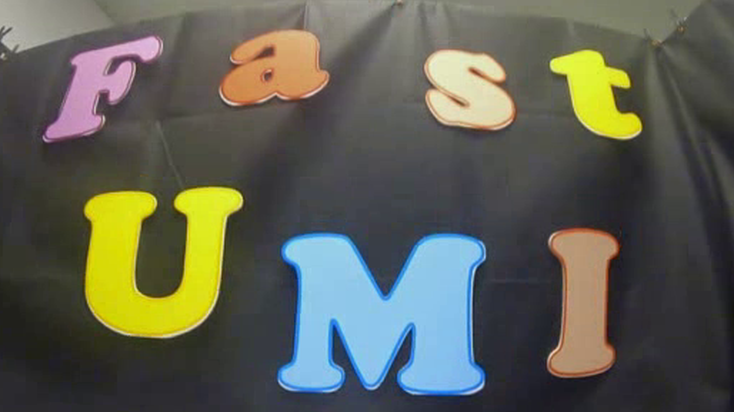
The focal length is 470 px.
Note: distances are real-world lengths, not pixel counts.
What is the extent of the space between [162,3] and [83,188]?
2010 millimetres

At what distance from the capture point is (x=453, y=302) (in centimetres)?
73.8

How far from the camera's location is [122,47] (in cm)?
99.1

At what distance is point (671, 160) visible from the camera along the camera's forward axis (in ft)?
2.902

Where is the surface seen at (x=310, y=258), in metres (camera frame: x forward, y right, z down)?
(0.766, -0.093, 0.099)

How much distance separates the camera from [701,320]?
737 mm

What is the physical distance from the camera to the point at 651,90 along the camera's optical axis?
0.976m

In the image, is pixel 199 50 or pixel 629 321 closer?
pixel 629 321

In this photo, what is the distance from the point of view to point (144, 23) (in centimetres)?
103.9

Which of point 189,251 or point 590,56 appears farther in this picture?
point 590,56

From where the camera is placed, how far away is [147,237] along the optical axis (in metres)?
0.780

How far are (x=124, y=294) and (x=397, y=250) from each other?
0.485 metres

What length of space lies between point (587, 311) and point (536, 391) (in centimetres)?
18.7

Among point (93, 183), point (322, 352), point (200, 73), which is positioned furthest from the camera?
point (200, 73)

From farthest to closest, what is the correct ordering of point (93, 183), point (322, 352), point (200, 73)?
point (200, 73), point (93, 183), point (322, 352)

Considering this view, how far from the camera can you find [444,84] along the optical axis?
0.935 m

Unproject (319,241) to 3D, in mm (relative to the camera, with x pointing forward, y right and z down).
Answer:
(778, -79, 67)

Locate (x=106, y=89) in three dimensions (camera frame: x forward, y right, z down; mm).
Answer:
(929, -568, -345)

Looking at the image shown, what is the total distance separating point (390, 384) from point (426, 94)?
0.631 meters

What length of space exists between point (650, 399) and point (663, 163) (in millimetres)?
561

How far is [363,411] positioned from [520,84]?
0.807 metres

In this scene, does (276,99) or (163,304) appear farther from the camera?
(276,99)

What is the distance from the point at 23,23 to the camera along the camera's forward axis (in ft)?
4.999
